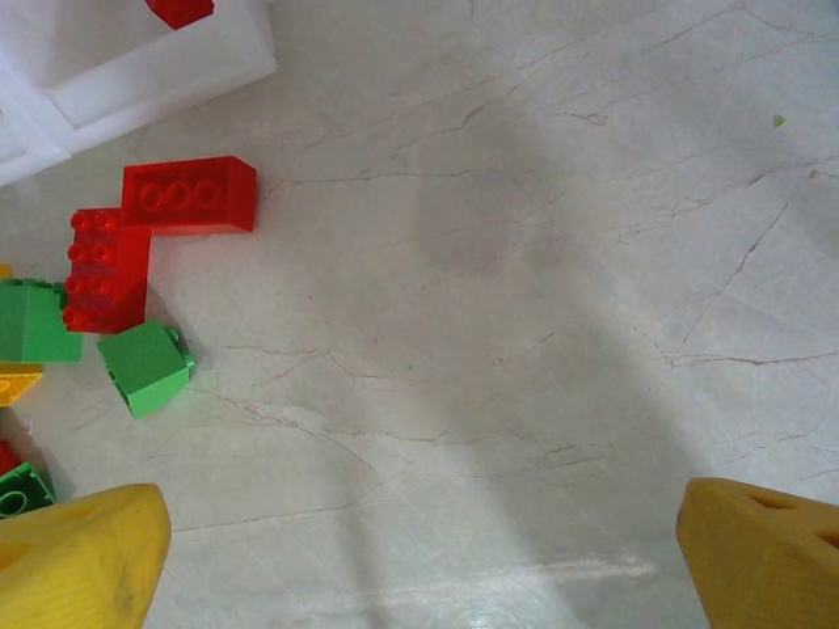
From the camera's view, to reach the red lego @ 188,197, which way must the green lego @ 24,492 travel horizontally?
right
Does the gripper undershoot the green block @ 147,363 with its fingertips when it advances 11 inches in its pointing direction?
No
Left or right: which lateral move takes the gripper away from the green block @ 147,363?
right
